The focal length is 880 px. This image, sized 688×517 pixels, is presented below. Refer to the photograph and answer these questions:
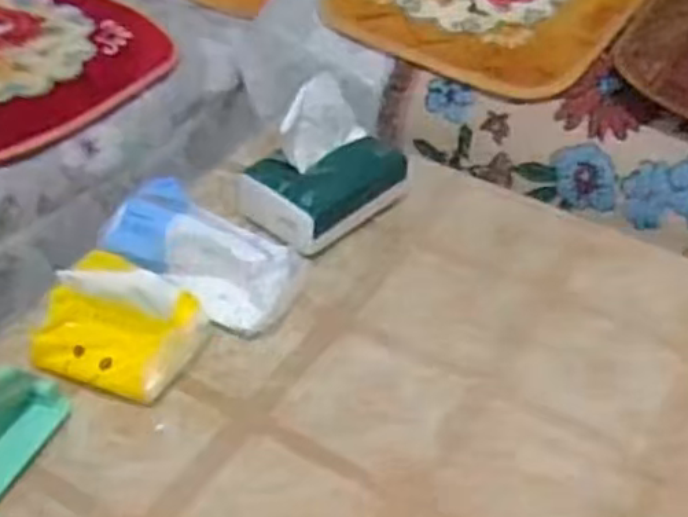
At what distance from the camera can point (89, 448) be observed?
57.1 cm

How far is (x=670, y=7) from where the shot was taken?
112.2 centimetres

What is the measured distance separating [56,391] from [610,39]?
0.82m

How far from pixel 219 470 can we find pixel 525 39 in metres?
0.78

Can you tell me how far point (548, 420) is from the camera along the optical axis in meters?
0.58

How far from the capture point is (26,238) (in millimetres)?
995

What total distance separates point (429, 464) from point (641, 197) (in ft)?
1.94

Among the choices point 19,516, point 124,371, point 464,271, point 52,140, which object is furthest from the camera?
point 52,140

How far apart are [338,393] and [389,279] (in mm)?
121

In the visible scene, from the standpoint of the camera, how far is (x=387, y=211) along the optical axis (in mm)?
754

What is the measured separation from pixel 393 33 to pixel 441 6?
0.08 metres

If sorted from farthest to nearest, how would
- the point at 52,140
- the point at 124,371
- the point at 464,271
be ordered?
the point at 52,140
the point at 464,271
the point at 124,371

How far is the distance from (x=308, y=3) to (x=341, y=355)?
828mm

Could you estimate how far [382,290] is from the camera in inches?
26.83

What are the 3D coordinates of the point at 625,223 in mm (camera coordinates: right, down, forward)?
(334, -42, 1041)

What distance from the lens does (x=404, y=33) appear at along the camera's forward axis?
1.16 meters

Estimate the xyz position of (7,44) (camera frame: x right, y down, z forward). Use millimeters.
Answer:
(-426, -270, 1114)

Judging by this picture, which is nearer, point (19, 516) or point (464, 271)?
point (19, 516)

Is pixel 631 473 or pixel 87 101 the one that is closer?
pixel 631 473

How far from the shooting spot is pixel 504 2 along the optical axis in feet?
3.92

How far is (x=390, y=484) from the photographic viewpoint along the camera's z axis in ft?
1.82

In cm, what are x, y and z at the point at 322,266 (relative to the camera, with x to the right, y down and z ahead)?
(-1.8, 0.6, 70.4)

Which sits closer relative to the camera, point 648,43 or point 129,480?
point 129,480
